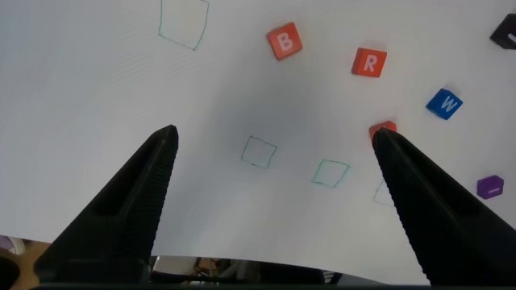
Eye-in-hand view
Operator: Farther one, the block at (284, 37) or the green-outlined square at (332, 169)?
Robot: the green-outlined square
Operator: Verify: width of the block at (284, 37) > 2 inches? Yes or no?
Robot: no
